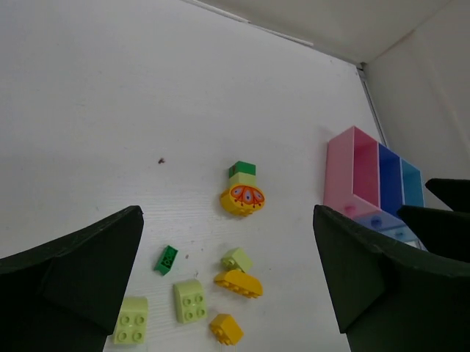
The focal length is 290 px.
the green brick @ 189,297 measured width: 3.7 cm
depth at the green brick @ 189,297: 35.5 cm
